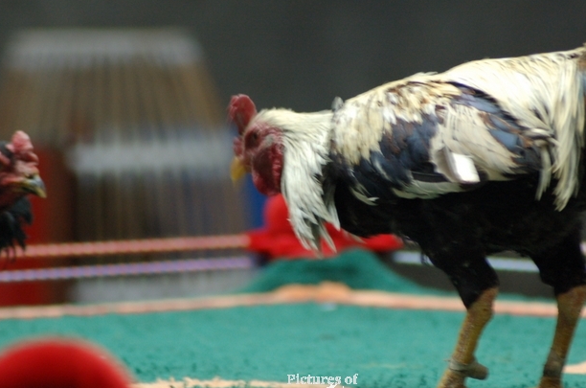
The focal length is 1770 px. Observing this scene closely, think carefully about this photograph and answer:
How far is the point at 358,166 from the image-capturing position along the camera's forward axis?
5165 millimetres

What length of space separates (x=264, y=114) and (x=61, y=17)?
8701mm

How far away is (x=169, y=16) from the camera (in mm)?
14530

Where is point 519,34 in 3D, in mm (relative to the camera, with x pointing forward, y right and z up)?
(12721, 1629, 1143)

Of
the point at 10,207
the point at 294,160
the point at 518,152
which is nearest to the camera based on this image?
the point at 518,152

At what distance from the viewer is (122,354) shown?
24.1ft

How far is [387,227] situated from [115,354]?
2.21 m

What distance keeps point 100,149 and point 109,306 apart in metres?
1.47

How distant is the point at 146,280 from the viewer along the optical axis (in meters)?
12.0

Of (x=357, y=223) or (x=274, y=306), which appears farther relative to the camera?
(x=274, y=306)

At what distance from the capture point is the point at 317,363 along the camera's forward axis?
6799 millimetres

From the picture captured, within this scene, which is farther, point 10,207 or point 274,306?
point 274,306

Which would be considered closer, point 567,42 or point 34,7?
point 567,42

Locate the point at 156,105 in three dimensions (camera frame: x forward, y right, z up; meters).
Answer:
(12.17, -0.94, 0.60)

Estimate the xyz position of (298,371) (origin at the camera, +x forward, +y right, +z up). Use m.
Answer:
(6.44, 0.02, -0.64)

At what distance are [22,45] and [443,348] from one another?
5.92m

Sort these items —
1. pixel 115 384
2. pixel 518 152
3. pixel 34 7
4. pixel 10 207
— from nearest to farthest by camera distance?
pixel 115 384, pixel 518 152, pixel 10 207, pixel 34 7

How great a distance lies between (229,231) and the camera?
12.8m

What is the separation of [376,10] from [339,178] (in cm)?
882

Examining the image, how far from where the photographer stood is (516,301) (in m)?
10.5

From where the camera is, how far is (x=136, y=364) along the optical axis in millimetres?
6845

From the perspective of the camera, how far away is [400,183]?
495 centimetres

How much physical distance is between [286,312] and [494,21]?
403cm
